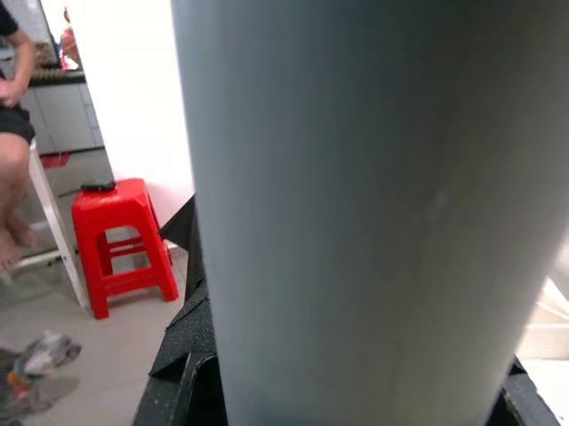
[request] Of the point at 517,380 and the point at 412,202, which is a longer way from the camera?
[reply] point at 517,380
[request] Find the distance between the point at 412,202 and the point at 517,380. In m, please. Round it. Leave out the unit.
[reply] 0.05
[request] Estimate the real-world distance between the point at 302,256 and the point at 496,76. In m, please. Round it. Leave out the unit.
[reply] 0.03
[request] I'd like the distance from the camera to the point at 496,76. In m, please. Round it. Leave out the unit.
[reply] 0.04
[request] Find the depth of the point at 298,155. In m, please. Round it. Leave out the unit.
[reply] 0.04
